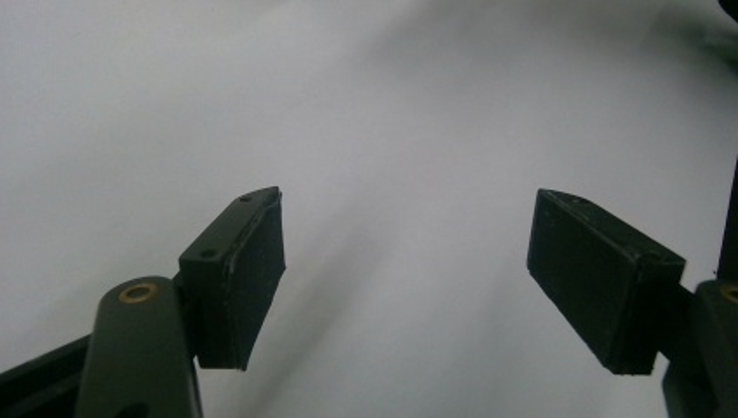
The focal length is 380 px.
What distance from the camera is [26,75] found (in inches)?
6.41

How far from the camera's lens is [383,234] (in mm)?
165

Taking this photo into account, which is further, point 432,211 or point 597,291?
point 432,211

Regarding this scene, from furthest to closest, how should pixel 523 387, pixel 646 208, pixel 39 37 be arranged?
pixel 646 208, pixel 39 37, pixel 523 387

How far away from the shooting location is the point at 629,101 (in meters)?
0.236

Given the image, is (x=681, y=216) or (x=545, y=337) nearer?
(x=545, y=337)

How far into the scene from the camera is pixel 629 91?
0.241 m

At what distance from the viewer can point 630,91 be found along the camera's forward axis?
241 millimetres

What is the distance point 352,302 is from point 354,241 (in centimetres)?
2.6

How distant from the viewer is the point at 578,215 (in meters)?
0.087

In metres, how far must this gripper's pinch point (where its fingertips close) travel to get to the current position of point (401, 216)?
0.058

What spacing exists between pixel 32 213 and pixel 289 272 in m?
0.098

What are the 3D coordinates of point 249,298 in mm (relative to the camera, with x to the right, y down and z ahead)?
(-24, 19, 78)

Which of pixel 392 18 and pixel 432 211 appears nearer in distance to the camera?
pixel 432 211

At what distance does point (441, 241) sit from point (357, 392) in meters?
0.072

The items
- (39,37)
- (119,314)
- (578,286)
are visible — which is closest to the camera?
(119,314)

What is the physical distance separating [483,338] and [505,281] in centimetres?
2.8

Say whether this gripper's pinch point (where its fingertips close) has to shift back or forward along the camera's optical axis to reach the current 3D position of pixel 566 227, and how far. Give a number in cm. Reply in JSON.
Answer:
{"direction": "back", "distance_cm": 2.2}

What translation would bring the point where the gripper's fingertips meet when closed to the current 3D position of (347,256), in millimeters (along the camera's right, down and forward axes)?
(-19, 14, 45)

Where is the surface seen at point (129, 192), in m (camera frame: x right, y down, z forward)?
(-0.095, -0.006, 0.151)

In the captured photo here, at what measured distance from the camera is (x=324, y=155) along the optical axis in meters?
0.176

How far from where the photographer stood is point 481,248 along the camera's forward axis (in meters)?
0.172

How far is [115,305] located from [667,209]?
0.827 feet

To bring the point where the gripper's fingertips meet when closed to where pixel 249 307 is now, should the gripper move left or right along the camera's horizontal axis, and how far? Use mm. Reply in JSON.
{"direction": "left", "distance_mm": 35}

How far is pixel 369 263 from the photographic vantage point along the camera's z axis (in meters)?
0.159

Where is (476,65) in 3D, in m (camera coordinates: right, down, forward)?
(0.064, -0.084, 0.222)
